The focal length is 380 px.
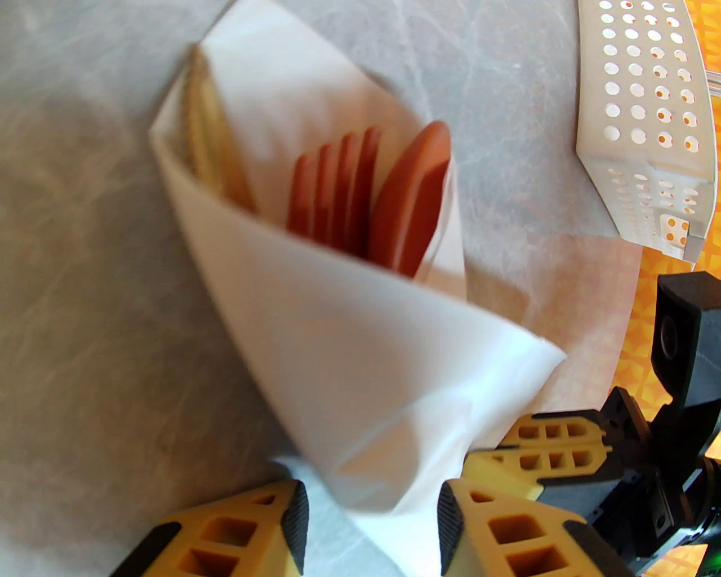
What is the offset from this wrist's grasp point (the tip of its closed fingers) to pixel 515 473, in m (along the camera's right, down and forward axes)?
(0.066, 0.023, 0.038)

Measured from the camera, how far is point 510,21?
106mm

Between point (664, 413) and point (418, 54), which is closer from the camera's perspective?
point (418, 54)

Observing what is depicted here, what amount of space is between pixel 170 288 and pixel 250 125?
0.033 m

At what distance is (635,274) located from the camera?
42.3 cm

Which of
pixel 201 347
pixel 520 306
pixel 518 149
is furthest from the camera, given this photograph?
pixel 520 306

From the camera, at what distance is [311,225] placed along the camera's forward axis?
0.235 ft

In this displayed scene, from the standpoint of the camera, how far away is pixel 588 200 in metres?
0.198

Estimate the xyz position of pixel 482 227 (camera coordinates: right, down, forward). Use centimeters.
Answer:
(4.0, -2.4, 11.9)

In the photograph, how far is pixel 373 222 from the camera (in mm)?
76

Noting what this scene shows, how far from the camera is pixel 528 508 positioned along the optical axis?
6.6cm

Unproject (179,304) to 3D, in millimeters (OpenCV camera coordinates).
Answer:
(-33, 1, 62)

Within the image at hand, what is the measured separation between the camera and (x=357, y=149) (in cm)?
7.5

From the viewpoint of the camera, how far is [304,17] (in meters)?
0.061

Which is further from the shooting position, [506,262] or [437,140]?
[506,262]

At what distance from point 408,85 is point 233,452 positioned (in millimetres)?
98

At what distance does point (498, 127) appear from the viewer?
0.114m

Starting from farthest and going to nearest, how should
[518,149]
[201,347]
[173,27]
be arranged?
1. [518,149]
2. [201,347]
3. [173,27]

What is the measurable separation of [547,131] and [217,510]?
0.180 metres

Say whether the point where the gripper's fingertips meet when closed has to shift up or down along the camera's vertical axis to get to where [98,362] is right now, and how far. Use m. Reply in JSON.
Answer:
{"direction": "up", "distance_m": 0.035}

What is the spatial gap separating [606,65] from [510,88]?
10.1 centimetres

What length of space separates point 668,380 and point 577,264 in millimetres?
108

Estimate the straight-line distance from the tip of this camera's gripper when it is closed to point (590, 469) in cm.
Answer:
10.4

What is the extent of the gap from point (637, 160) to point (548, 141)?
5.1 cm

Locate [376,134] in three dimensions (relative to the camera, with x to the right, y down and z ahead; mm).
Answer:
(3, -37, 78)

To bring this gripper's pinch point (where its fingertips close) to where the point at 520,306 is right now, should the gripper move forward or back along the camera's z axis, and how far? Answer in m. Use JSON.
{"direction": "forward", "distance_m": 0.063}

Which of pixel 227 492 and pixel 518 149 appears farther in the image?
pixel 518 149
